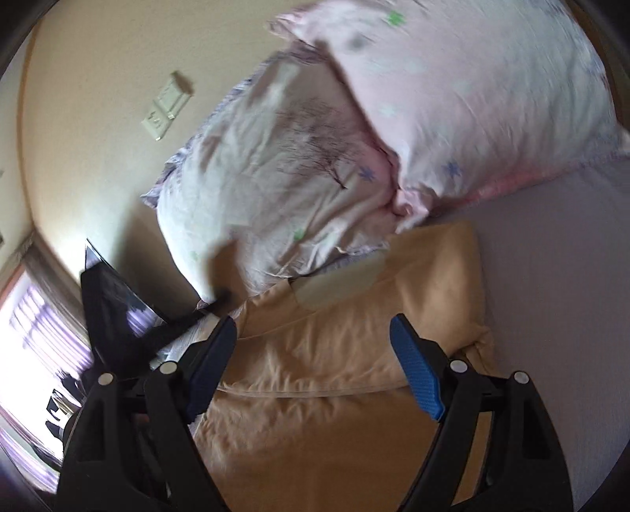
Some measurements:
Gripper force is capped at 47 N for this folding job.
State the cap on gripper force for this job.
The gripper force is capped at 47 N.
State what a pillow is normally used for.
Resting the head while sleeping
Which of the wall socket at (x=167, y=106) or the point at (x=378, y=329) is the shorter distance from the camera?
the point at (x=378, y=329)
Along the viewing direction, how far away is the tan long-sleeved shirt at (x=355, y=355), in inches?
about 9.2 inches
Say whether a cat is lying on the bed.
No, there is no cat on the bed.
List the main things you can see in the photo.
There are two patterned pillows, a tan garment, a bed, wall plates, a bright window with curtains, and black gripper parts.
